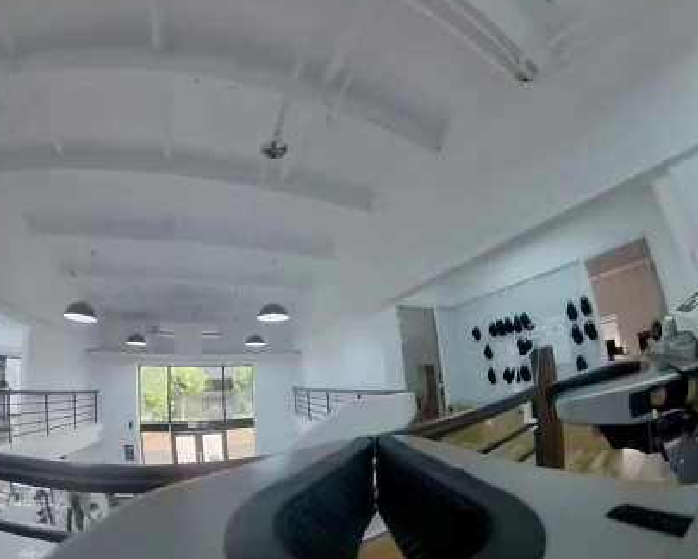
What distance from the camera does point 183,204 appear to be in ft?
11.293

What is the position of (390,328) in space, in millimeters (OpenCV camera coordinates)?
(639, 758, 3935)

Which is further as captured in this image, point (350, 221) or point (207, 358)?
point (207, 358)

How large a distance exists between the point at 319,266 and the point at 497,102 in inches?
164.23

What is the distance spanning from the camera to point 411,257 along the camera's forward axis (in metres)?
2.978

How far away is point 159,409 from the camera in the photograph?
549.5 cm

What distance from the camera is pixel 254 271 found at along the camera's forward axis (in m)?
5.306

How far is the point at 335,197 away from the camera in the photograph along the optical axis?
360.5 centimetres

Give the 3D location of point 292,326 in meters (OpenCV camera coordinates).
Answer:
(-1.555, 1.270, 6.941)

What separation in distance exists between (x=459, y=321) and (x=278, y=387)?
15.650 feet

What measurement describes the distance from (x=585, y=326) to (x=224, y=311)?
23.616 ft

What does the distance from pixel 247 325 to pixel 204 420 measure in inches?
106.19

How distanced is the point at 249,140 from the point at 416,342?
3.693 metres

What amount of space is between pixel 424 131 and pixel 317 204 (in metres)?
1.820

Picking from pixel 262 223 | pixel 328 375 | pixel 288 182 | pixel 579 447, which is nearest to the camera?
pixel 579 447

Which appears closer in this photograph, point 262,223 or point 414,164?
point 414,164

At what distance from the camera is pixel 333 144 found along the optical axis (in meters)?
2.812

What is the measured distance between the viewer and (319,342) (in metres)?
5.812

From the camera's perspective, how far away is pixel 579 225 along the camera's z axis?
1.933m

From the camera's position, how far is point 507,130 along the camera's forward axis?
1904 mm

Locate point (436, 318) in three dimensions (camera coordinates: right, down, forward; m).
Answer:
(1.584, 0.686, 4.485)

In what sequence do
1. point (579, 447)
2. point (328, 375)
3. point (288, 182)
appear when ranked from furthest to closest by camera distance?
point (328, 375), point (288, 182), point (579, 447)
